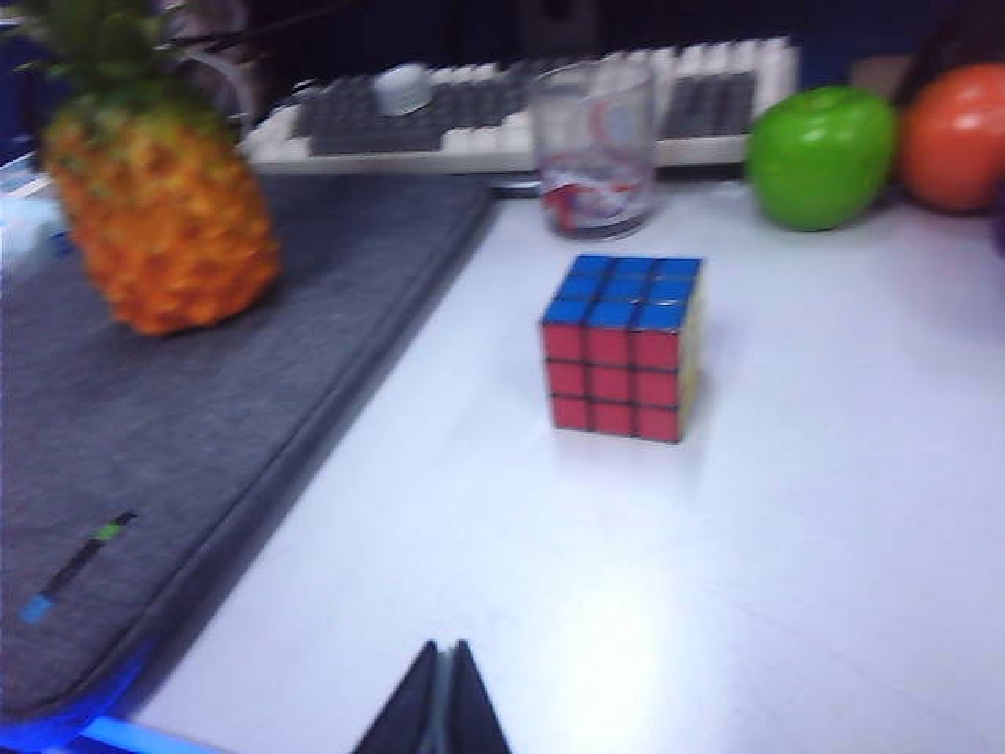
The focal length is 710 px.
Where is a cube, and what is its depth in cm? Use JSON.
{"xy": [622, 318], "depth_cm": 27.8}
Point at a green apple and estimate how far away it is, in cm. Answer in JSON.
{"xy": [822, 148], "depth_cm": 38.5}
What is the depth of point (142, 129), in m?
0.333
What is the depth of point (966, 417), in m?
0.288
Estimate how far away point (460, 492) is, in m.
0.295
